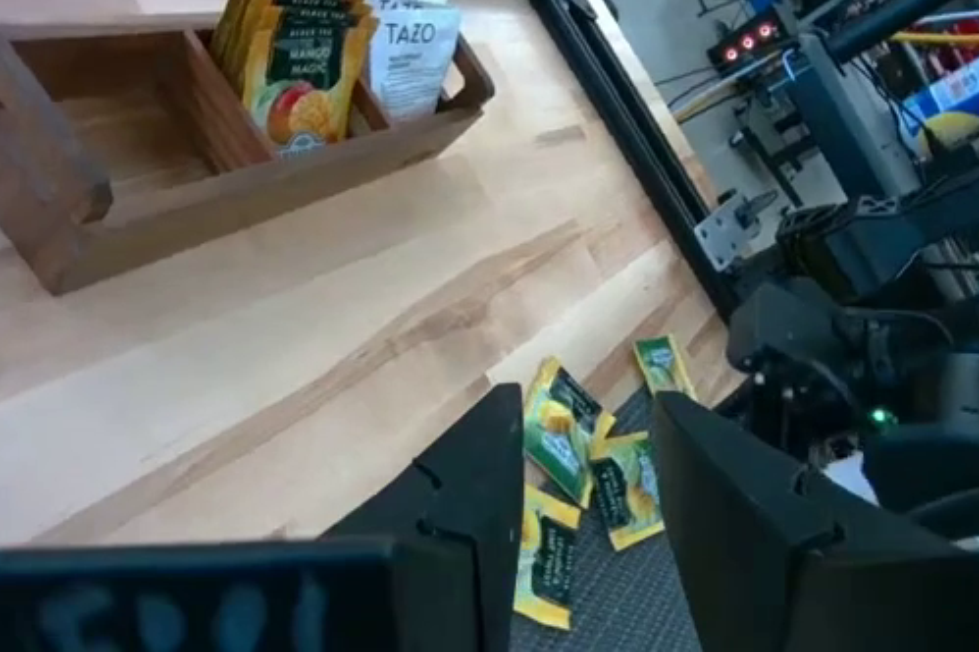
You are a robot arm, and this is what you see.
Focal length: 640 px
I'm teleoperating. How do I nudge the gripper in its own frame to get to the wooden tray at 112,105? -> 19.2 centimeters left; 4.4 centimeters up; 18.3 centimeters forward
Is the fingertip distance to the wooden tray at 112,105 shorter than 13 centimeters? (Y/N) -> N
